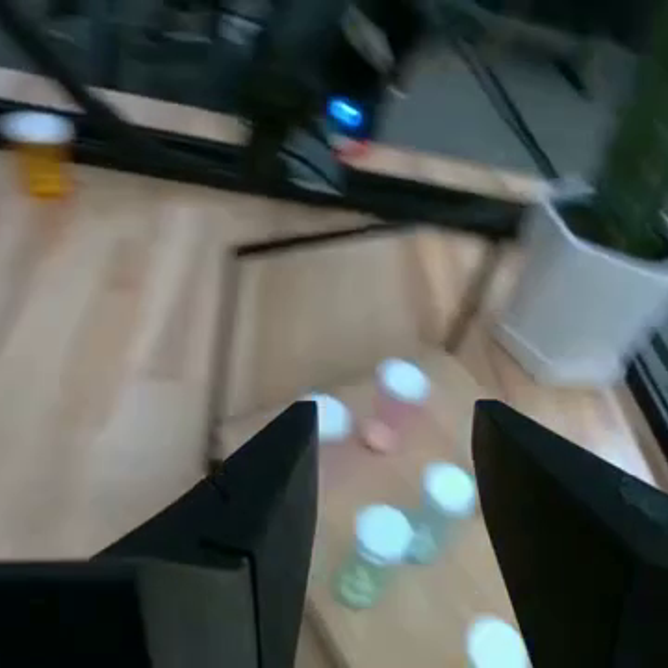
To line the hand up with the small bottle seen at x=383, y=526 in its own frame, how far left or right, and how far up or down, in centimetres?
Right by 0.4 centimetres / down by 12.5 centimetres.
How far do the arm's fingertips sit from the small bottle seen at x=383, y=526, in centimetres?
About 18.1 centimetres.
